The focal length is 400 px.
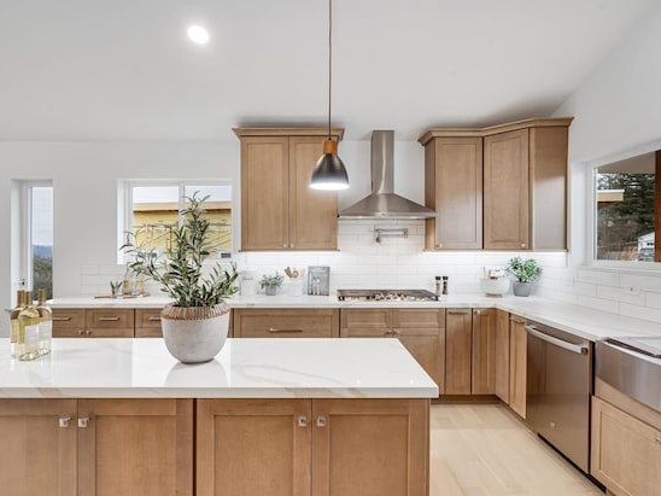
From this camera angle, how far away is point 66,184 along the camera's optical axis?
13.3 ft

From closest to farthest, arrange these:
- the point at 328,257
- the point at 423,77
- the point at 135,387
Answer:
1. the point at 135,387
2. the point at 423,77
3. the point at 328,257

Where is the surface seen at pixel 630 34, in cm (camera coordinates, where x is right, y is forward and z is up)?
(212, 273, 151)

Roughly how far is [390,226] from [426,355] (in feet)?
4.42

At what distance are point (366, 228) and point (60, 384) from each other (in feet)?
9.99

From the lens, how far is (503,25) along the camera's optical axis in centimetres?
276

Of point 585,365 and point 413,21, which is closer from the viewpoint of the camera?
point 585,365

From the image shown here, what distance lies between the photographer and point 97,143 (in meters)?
4.06

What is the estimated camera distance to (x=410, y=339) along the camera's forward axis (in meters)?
3.46

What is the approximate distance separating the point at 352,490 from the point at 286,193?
2733mm

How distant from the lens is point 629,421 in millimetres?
2016

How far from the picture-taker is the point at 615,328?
2.36 metres

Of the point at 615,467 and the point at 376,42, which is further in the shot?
the point at 376,42

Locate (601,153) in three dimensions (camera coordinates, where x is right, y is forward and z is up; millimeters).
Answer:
(2139, 3062, 743)

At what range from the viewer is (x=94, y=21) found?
9.10 ft

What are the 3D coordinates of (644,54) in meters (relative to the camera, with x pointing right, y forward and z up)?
(2.13, 2.62, 1.31)

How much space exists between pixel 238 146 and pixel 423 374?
10.6 ft

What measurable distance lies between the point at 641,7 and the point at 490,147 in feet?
4.57

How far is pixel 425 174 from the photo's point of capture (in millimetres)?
4107

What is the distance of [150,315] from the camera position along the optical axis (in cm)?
351

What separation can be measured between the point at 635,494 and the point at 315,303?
93.7 inches

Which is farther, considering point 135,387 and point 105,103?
point 105,103

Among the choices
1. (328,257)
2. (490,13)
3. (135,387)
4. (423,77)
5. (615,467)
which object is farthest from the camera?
(328,257)
